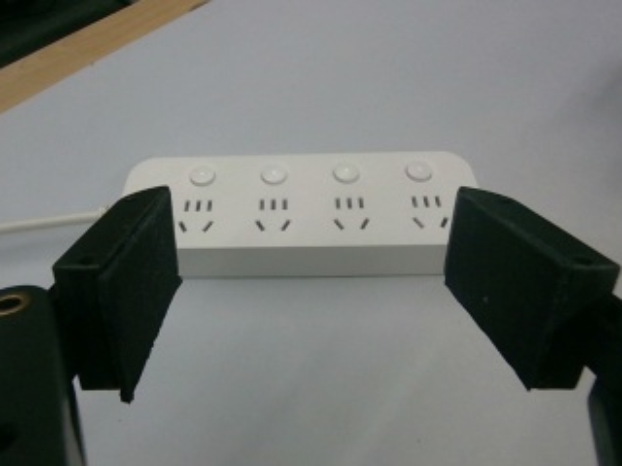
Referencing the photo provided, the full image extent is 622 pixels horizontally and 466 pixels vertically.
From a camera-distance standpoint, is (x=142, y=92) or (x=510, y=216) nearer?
(x=510, y=216)

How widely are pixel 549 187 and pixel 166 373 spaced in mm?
263

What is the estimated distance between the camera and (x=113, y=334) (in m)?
0.074

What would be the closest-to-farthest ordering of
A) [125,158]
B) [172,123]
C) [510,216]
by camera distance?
1. [510,216]
2. [125,158]
3. [172,123]

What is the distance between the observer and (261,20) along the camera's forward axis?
1.349 feet

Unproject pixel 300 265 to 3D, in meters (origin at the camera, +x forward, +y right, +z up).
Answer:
(0.237, -0.006, -0.018)

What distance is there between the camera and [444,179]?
0.249 metres

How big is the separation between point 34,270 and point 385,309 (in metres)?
0.212

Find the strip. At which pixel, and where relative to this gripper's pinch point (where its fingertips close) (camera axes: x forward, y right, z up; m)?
(298, 216), offset (0.126, -0.005, 0.005)

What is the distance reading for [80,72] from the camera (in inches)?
14.39

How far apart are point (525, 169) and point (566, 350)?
246mm

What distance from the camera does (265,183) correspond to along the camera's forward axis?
0.809ft

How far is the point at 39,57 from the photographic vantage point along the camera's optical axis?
40.3 cm

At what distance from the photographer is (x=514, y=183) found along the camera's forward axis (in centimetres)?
28.8

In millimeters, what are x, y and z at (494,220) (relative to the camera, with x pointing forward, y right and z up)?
(92, 39, 3)

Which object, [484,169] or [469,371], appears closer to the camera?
[469,371]

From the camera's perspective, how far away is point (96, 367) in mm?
76
